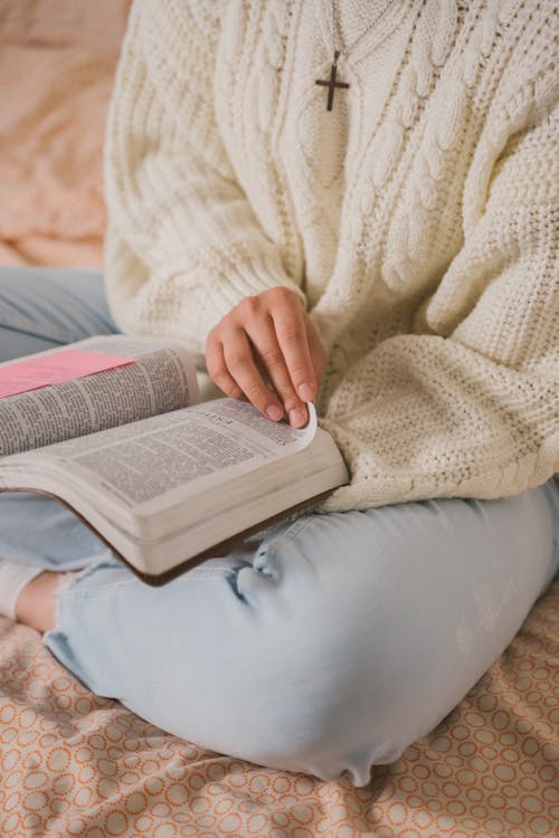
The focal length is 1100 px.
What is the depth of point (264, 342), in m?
0.805
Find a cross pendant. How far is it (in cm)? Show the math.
Location: (332, 83)
Edge pixels: (329, 110), (337, 50)
Size in the image = √((337 - 329)² + (110 - 50)²) = 61 px
Actual size ≈ 4.8 cm
Distance from the camera = focal length × actual size / size in the image = 1100 × 4.8 / 61 = 86.6 cm
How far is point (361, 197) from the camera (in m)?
0.880
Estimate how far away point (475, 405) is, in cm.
81.2
